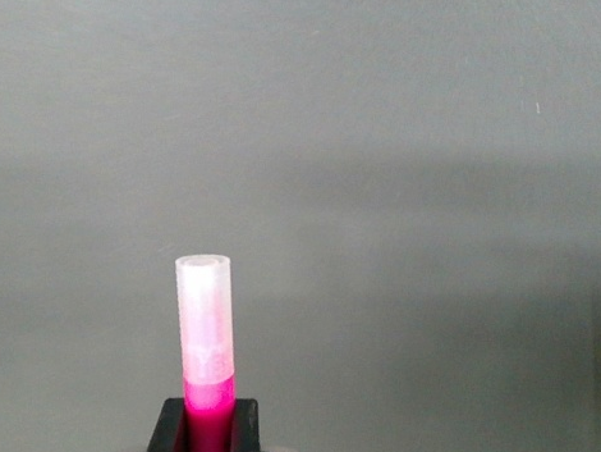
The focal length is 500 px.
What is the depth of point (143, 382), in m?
0.368
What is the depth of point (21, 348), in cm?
36.5
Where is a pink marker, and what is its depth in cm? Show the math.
Position in the image: (203, 275)
Endpoints: (187, 410), (233, 408)
Apparent span = √((233 - 187)² + (410 - 408)²) = 46 px
Real span ≈ 1.4 cm
Distance from the camera = focal length · real span / apparent span = 500 · 1.4 / 46 = 15.2 cm
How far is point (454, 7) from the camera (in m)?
0.262
